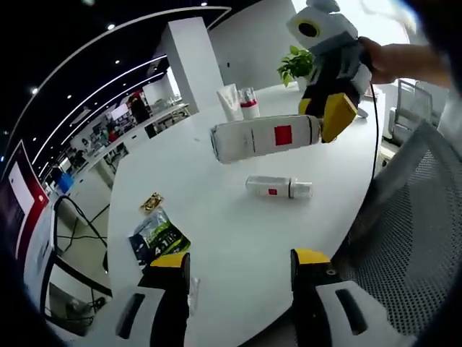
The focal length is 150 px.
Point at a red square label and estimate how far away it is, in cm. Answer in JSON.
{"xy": [283, 135], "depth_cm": 11.2}
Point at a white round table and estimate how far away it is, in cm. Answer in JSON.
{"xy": [216, 217], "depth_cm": 26.9}
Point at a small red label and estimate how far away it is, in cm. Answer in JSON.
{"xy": [272, 190], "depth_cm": 26.7}
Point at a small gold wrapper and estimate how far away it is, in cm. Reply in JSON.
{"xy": [151, 203], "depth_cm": 35.2}
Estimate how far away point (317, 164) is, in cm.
30.4
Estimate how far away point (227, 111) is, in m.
0.340
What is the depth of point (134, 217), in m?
0.326
